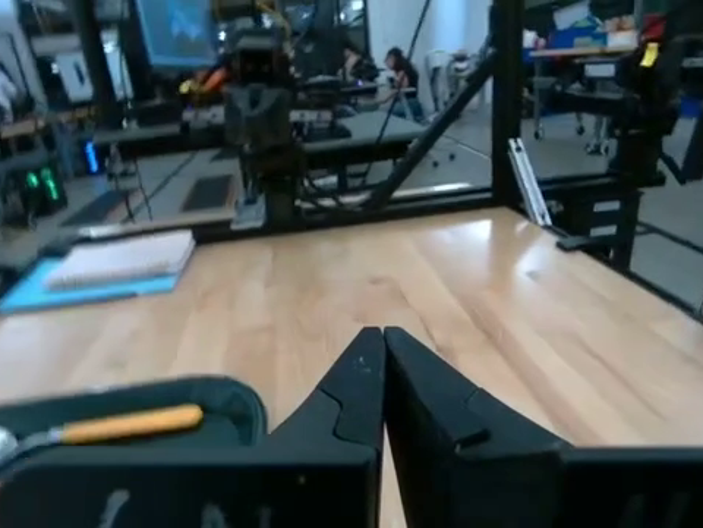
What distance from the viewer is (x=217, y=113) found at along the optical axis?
564mm

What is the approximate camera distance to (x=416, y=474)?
0.270 feet

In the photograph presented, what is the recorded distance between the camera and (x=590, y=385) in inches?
14.19

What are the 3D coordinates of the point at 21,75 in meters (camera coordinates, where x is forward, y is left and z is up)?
(4.714, 3.339, 1.902)

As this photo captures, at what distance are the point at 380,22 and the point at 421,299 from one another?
5193 mm

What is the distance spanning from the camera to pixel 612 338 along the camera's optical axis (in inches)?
16.22

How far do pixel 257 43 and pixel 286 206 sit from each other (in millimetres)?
249

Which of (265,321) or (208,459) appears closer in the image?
(208,459)

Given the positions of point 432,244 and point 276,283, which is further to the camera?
point 432,244

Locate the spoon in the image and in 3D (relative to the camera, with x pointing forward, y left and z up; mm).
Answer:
[82, 431], at (343, 198, -124)

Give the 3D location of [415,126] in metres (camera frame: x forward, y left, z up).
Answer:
(1.231, -0.164, 0.354)

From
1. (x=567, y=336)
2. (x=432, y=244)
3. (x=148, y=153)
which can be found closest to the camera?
(x=567, y=336)

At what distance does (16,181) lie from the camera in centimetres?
446.6

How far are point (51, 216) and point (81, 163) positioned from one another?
1.104 m

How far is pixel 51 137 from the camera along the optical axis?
498.6 cm

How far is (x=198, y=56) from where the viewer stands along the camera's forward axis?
129.1cm

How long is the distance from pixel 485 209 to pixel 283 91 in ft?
1.273

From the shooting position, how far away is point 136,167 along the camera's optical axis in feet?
3.710
